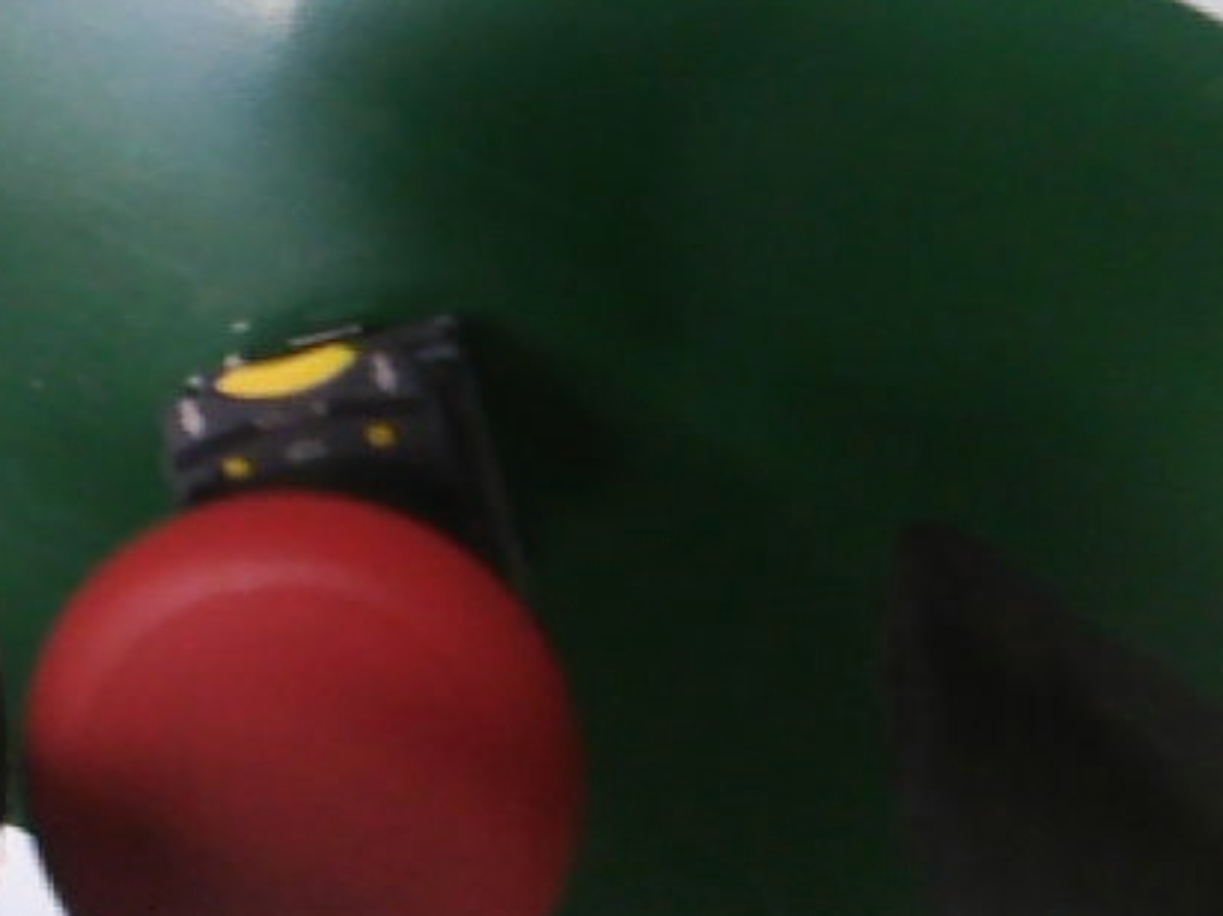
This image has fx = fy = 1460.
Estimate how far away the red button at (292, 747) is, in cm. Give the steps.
Physical size ≈ 3.8 cm
Edge pixels: (28, 747), (578, 747)
Size in pixels = 578 − 28 = 550 px
Distance = focal length × physical size ÷ size in pixels = 1460 × 3.8 ÷ 550 = 10.1 cm
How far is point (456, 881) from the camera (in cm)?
9.7
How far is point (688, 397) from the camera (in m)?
0.16
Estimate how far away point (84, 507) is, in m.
0.17
